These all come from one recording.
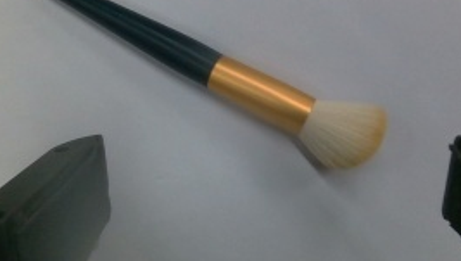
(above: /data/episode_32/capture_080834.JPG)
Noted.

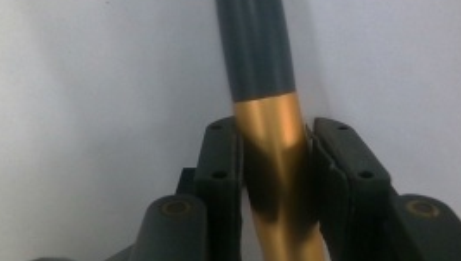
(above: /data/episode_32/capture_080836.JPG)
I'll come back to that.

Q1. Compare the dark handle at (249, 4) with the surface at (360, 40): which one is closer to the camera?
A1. the dark handle at (249, 4)

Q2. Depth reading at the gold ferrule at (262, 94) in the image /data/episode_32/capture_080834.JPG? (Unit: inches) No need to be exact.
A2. 6 in

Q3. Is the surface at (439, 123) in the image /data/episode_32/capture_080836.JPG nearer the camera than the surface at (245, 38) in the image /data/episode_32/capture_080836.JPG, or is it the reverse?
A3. the surface at (245, 38) in the image /data/episode_32/capture_080836.JPG

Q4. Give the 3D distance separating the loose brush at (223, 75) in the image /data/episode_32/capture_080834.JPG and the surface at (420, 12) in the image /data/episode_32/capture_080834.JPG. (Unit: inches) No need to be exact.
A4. 4 in

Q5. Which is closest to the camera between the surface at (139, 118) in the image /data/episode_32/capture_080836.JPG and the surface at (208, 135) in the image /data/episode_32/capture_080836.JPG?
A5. the surface at (208, 135) in the image /data/episode_32/capture_080836.JPG

